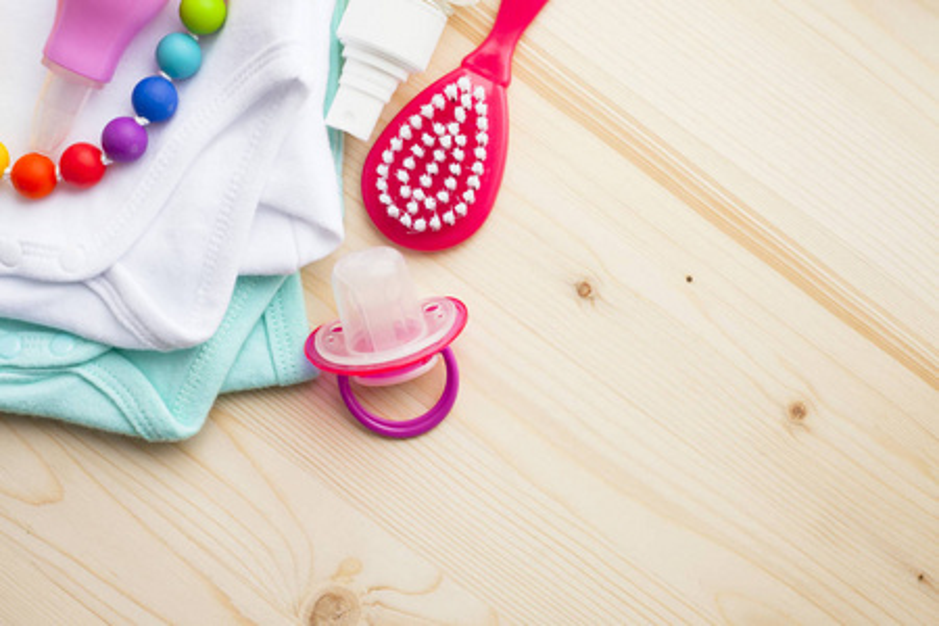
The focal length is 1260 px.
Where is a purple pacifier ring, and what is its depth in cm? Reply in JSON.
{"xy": [414, 422], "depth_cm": 39.1}
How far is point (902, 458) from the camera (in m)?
0.401
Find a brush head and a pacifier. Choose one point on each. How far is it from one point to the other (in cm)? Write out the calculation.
Brush head: at (439, 163), depth ≈ 38.9 cm
Pacifier: at (387, 336), depth ≈ 37.2 cm
Difference in the image plane ≈ 5.5 cm
Depth difference = 38.9 - 37.2 = 1.7 cm
Distance = √(difference in the image plane² + depth difference²) = √(5.5² + 1.7²) = 5.8 cm
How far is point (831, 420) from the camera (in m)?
0.400
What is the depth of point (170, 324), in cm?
36.7
